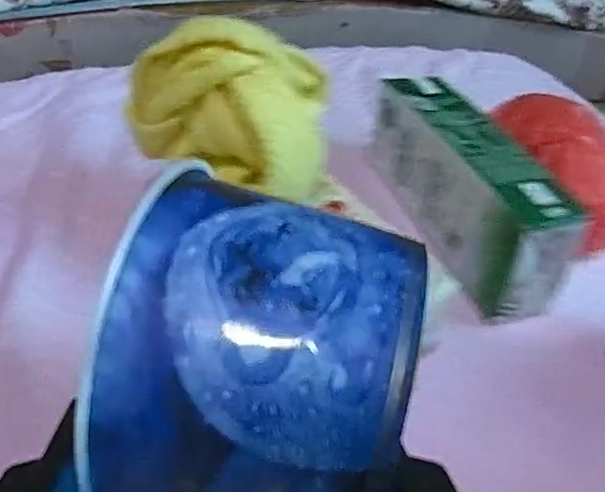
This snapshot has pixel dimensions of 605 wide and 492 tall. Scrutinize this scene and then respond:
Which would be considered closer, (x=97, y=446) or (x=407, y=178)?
(x=97, y=446)

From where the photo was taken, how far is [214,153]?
0.199 m

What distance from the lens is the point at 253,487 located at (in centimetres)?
8.9

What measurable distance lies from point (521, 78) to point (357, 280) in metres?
0.451

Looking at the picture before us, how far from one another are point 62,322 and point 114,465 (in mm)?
130

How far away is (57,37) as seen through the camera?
400 mm

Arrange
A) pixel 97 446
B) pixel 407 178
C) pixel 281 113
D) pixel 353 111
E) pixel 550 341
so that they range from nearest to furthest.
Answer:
pixel 97 446
pixel 281 113
pixel 550 341
pixel 407 178
pixel 353 111

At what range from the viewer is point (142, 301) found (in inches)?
3.51

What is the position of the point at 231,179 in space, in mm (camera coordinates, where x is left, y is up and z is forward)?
(24, 23, 197)

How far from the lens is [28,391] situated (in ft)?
0.578

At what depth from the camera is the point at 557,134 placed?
11.17 inches

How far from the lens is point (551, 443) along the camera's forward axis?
191 millimetres

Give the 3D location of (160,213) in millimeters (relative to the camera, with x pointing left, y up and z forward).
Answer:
(25, 6, 99)

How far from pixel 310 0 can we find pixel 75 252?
34.4 centimetres

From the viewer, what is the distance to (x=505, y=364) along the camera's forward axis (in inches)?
8.64

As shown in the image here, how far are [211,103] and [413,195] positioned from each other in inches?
4.84

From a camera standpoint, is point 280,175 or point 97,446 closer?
point 97,446

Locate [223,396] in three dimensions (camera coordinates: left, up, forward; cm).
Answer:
(1.2, -2.3, 8.7)

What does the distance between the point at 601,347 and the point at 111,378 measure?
22.3 cm

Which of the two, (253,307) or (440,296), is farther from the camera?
(440,296)

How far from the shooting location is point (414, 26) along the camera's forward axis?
0.522 meters

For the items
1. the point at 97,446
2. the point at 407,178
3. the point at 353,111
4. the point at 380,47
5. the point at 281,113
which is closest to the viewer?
the point at 97,446

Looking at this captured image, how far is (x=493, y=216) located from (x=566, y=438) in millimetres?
90
